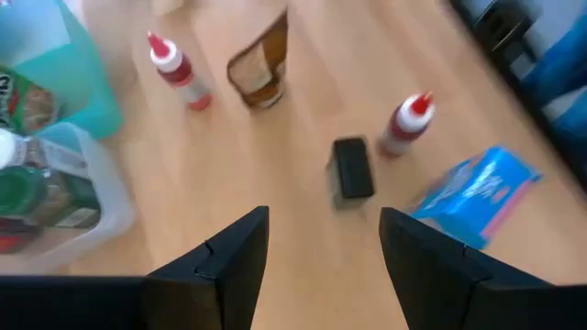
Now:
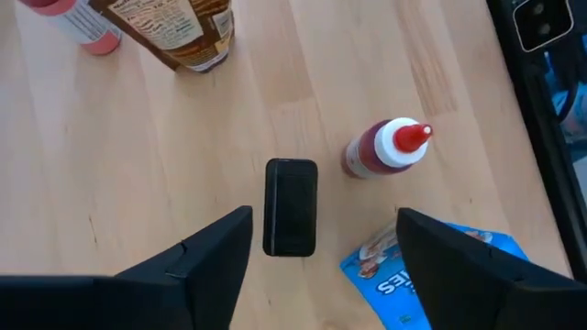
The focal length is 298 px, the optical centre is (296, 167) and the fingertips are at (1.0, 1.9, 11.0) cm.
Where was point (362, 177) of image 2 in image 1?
[396, 154]
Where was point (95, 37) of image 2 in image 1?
[199, 97]
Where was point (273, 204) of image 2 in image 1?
[342, 167]
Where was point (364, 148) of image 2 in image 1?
[392, 126]
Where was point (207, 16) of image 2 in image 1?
[275, 66]
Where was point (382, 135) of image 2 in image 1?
[401, 112]
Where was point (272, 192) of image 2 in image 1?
[340, 160]
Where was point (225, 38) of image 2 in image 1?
[282, 81]
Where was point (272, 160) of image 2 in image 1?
[335, 141]
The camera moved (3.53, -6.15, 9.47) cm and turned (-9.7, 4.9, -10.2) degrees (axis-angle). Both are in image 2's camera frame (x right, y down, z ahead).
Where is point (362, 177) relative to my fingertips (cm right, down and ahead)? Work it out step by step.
Match in image 1: (396, 154)
Lens distortion: small
Without the rotation = (396, 154) rotated by (9.7, -4.9, 10.2) degrees = (375, 120)
Disparity in y = 120 - 177 = -57 px
Pixels from centre = 120 - 167 = -47 px
Depth = (focal length * move down - pixels from centre * move ahead) / disparity = (298 * (-6.15) - (-47) * 9.47) / (-57) = (-1832.7 - (-445.09)) / (-57) = -1387.61 / (-57) = 24.3 cm
Right of the camera = (x - centre x) * depth / focal length = (362 - 296) * 24.3 / 298 = 5.4 cm
Down from the camera = (y - centre y) * depth / focal length = (177 - 167) * 24.3 / 298 = 0.8 cm
From the fingertips = (right, down, depth) - fingertips = (5.4, 0.8, 24.3) - (1.0, 1.9, 11.0) = (4.4, -1.1, 13.3) cm
Is that point where the fingertips would close? no
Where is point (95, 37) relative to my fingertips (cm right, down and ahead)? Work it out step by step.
Match in image 1: (199, 97)
Lens distortion: small
Without the rotation = (199, 97) rotated by (9.7, -4.9, 10.2) degrees = (183, 17)
Disparity in x = 183 - 95 = 88 px
Pixels from centre = 183 - 296 = -113 px
Depth = (focal length * move right - pixels from centre * move ahead) / disparity = (298 * 3.53 - (-113) * 9.47) / 88 = (1051.94 - (-1070.11)) / 88 = 2122.05 / 88 = 24.1 cm
Right of the camera: about -16.5 cm
Down from the camera: about -10.7 cm
From the fingertips = (right, down, depth) - fingertips = (-16.5, -10.7, 24.1) - (1.0, 1.9, 11.0) = (-17.5, -12.6, 13.1) cm
Is that point where the fingertips would close? no
